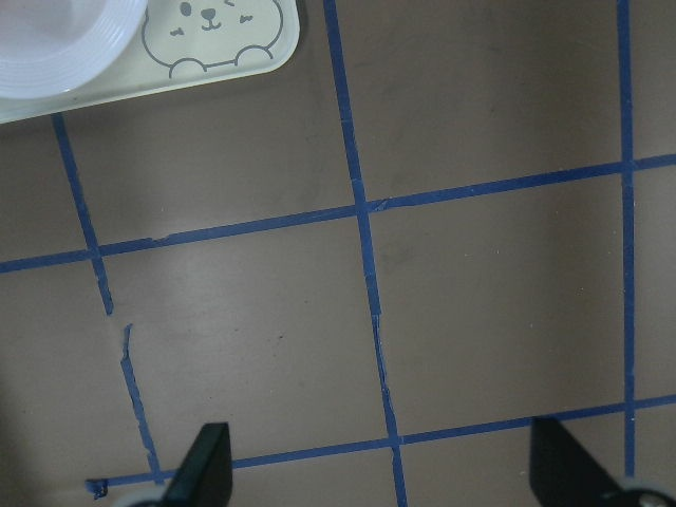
distance, fingertips to the white round plate @ column 57, row 42 - 16.1 inches.
